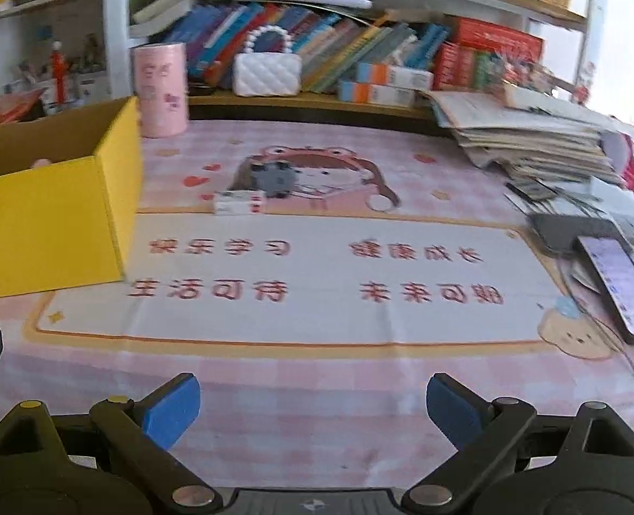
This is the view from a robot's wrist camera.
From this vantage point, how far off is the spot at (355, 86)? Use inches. 28.9 in
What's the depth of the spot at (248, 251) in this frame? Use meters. 0.380 m
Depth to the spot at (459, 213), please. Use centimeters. 48.2 cm
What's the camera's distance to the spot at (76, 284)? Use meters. 0.314 m
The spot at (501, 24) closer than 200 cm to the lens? yes
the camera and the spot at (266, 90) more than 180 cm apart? no
